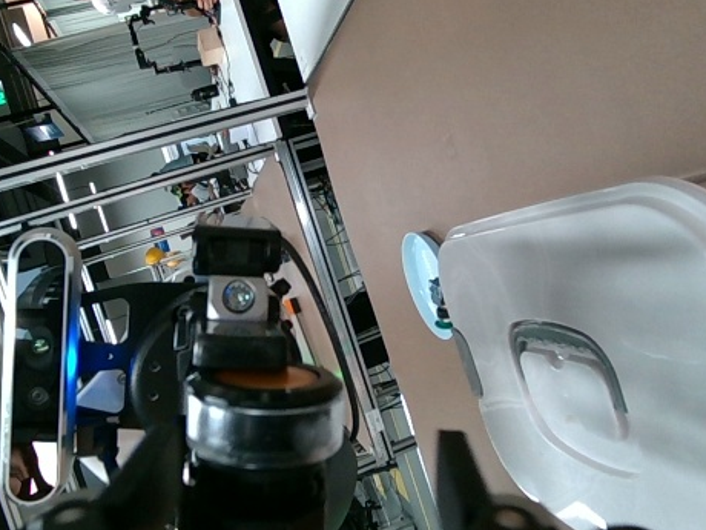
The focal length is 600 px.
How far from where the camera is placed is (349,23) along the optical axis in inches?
40.30

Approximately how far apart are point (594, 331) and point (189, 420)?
258 mm

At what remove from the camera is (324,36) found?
1167 millimetres

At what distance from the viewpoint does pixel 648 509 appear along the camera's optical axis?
1.135 ft

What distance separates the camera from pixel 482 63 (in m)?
0.65

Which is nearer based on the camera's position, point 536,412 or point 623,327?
point 623,327

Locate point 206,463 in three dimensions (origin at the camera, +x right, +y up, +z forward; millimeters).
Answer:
(-36, -49, 148)

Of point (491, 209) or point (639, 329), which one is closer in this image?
point (639, 329)

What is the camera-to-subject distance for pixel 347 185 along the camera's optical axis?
136.1cm

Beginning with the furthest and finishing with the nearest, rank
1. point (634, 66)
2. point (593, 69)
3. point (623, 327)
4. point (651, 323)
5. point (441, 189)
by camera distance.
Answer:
point (441, 189) > point (593, 69) > point (634, 66) > point (623, 327) > point (651, 323)

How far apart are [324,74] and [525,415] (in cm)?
97.5

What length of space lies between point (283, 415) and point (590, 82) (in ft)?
1.50

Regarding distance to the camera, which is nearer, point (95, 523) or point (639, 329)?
point (95, 523)

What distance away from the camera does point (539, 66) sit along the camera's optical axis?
0.56 meters

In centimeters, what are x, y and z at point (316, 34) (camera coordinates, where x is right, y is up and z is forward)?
(-7.5, 48.3, 122.2)

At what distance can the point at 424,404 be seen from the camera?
132.1 centimetres

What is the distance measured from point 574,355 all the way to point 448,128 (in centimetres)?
47.7

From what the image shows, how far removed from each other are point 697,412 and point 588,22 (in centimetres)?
33.3

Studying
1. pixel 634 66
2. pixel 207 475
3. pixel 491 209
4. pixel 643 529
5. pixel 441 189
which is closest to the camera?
pixel 643 529

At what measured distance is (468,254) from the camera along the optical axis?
470mm

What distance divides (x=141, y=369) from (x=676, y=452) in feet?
0.87

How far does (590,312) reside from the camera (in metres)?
0.34

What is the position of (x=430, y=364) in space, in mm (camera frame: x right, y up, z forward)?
(154, -197, 1194)
